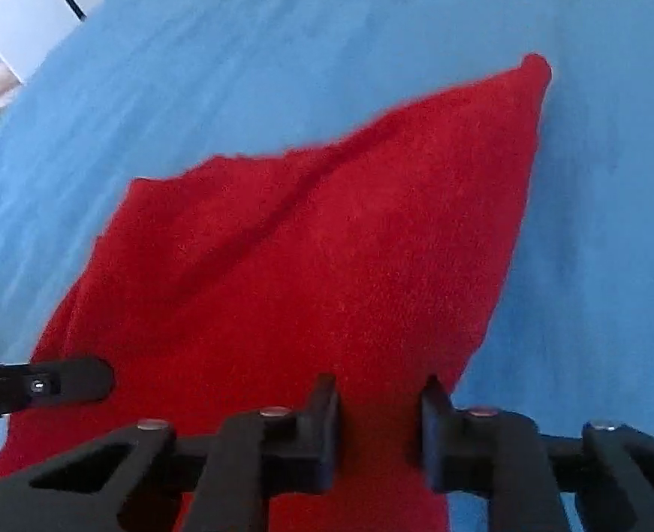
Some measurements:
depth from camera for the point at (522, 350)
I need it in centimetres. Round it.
roughly 19 cm
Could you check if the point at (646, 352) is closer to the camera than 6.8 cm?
nope
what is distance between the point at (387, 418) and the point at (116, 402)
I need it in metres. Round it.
roughly 0.14 m
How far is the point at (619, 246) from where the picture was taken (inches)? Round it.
roughly 8 in
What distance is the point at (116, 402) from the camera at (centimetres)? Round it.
roughly 21 cm
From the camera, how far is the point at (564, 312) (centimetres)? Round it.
roughly 19 cm
